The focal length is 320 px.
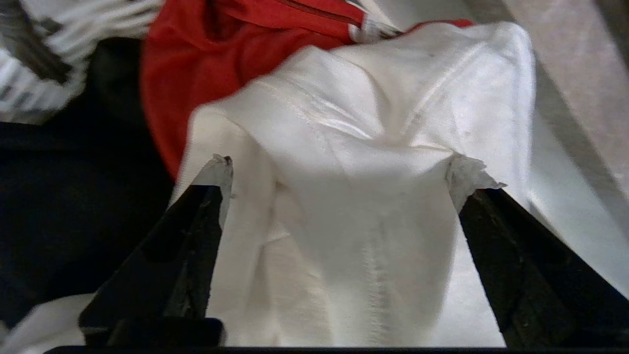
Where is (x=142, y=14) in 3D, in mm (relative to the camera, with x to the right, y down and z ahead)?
(-92, -87, 169)

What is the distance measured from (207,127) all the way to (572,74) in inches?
16.01

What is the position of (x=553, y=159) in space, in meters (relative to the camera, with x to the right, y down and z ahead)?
(0.390, -0.030, 0.511)

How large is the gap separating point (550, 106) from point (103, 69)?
0.453m

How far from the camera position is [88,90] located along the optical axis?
17.6 centimetres

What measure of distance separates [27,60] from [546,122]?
0.509 metres

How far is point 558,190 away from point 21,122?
0.744 m

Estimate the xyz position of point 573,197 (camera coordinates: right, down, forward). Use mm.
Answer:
(477, 37, 577)

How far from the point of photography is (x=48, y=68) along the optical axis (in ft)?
0.526

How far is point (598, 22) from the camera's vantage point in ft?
1.097

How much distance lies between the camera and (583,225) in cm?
64.1

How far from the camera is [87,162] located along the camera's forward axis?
0.565 ft

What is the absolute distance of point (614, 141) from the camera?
39.7cm

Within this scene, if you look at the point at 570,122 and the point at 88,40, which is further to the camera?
the point at 570,122

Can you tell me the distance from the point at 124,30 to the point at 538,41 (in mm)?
369

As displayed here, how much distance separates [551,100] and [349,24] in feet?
1.063

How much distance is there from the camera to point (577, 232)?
681mm

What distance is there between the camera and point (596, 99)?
0.367 metres

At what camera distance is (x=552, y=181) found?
0.578 meters
